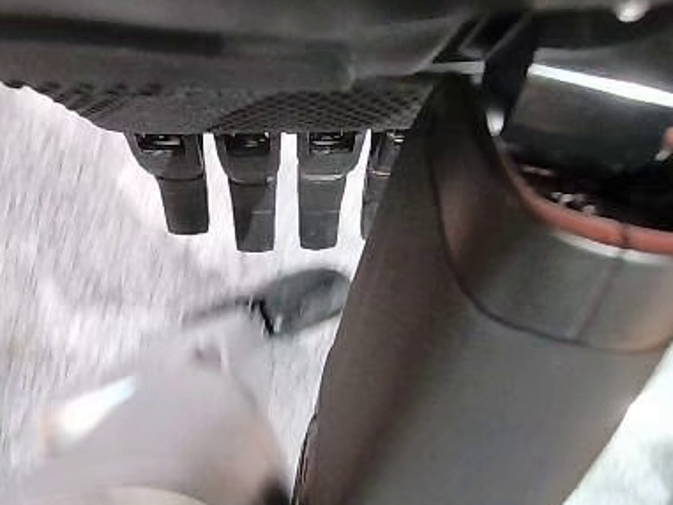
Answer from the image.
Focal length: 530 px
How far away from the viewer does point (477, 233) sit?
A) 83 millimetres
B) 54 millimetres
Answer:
B
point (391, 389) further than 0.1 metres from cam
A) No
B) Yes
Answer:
A
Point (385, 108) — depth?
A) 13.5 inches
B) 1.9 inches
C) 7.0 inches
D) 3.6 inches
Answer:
D
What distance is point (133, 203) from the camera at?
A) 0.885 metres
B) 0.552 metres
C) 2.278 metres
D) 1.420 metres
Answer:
B
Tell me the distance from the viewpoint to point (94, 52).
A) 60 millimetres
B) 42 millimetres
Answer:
A
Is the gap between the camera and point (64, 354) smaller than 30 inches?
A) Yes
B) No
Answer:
A
